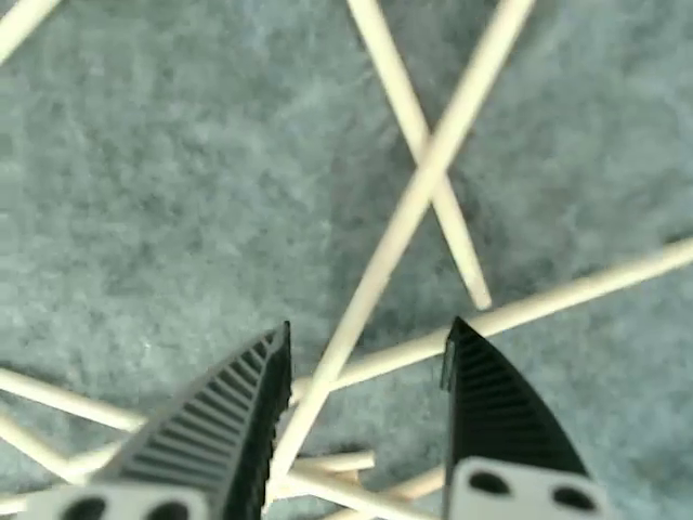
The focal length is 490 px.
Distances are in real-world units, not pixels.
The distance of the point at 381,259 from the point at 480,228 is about 0.026 m.
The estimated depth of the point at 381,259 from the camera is 0.129 m.
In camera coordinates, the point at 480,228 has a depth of 0.125 m.
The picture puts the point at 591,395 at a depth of 0.137 m.
